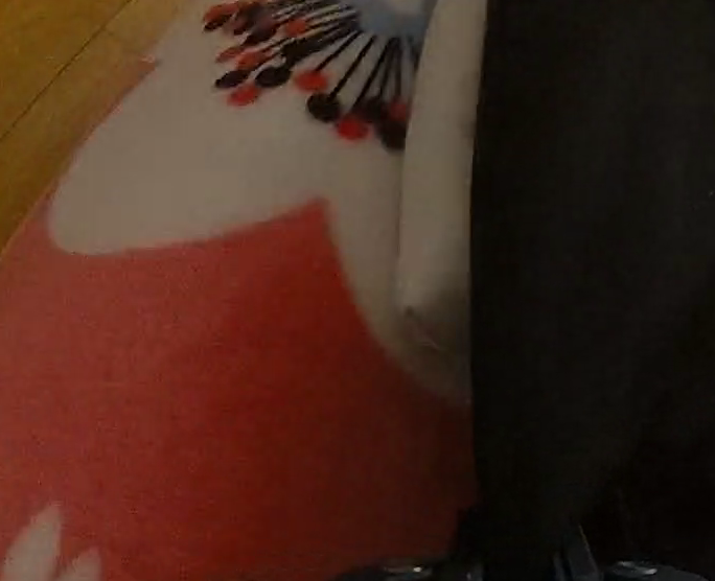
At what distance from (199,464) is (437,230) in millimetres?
74

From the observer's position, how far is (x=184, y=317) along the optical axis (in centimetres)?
17.1

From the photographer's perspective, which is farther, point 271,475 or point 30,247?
point 30,247

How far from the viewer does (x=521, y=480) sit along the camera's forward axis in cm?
13.0

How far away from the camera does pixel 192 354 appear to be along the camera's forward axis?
166mm

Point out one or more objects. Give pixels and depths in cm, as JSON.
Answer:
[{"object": "white pillow-like cushion", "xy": [439, 181], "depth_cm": 18.3}]

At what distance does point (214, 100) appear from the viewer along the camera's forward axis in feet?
0.704

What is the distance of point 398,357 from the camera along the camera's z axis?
0.179 meters

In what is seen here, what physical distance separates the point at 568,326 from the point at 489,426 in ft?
0.100

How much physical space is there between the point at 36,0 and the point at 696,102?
27.85 inches

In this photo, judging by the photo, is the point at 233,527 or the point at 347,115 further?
the point at 347,115

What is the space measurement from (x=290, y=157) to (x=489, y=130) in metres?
0.053

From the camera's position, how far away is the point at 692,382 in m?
0.176

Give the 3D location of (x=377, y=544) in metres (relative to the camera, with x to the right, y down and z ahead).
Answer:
(0.003, 0.053, 0.156)

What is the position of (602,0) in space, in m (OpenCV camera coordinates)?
(0.072, -0.091, 0.218)

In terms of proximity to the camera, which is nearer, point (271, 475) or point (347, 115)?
point (271, 475)

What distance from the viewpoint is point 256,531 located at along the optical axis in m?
0.149

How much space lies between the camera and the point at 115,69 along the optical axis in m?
0.752
